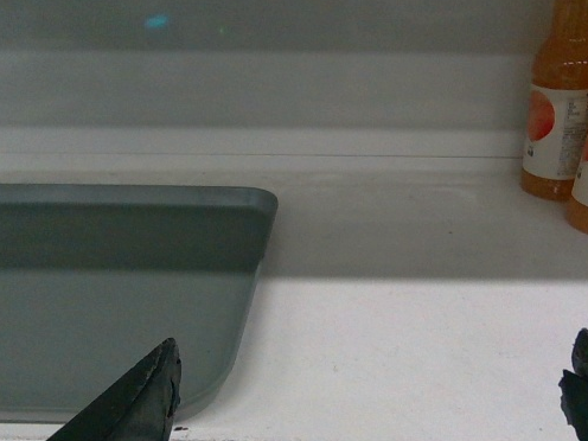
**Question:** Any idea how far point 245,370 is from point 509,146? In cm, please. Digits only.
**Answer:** 38.0

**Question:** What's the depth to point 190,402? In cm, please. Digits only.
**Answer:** 22.3

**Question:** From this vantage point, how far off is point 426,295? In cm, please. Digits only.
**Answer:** 31.3

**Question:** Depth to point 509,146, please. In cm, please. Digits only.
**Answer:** 48.9

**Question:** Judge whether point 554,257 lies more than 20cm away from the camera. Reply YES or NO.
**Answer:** YES

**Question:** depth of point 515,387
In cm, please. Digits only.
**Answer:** 23.6

